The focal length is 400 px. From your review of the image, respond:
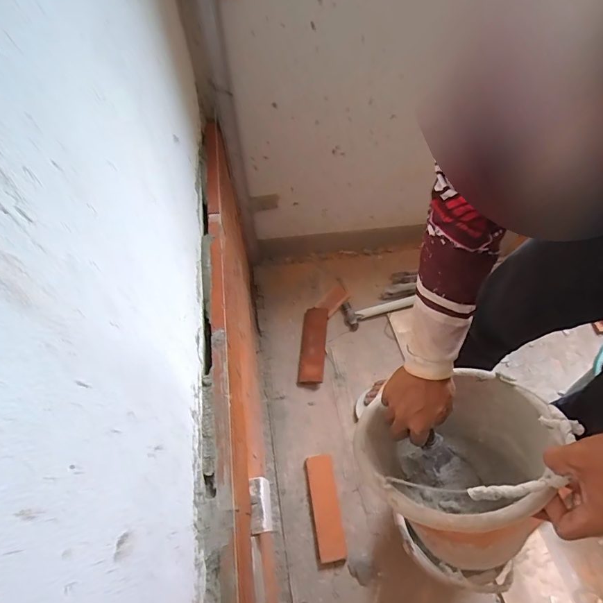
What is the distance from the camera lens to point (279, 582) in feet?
2.859

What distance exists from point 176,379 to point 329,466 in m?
0.686

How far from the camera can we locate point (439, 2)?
823 millimetres

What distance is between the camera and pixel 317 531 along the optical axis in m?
0.913

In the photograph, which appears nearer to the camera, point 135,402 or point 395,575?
point 135,402

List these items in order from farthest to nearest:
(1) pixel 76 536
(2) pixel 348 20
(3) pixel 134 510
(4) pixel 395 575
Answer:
(4) pixel 395 575 → (2) pixel 348 20 → (3) pixel 134 510 → (1) pixel 76 536

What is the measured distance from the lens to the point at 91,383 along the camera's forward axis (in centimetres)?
24.9

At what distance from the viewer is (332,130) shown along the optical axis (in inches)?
36.45

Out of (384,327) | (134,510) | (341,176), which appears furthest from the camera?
(384,327)

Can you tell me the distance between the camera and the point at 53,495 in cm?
19.8

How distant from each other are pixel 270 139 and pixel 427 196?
0.558 m

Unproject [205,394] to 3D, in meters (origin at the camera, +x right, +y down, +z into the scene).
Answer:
(-0.128, 0.127, 0.546)

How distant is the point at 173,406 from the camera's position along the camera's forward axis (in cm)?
40.4

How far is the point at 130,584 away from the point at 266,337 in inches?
35.39

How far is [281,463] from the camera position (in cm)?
100.0

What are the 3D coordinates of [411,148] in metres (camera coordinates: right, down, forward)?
(0.297, -0.406, 1.068)

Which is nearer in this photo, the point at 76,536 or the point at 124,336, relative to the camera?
the point at 76,536

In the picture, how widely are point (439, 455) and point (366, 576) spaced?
496mm

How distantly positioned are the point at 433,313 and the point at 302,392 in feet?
2.239

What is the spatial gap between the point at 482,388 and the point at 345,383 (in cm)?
58.8

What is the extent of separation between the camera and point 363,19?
2.573 feet

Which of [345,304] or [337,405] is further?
[345,304]

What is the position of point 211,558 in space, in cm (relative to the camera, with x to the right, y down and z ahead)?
(-10.2, 29.7, 45.5)
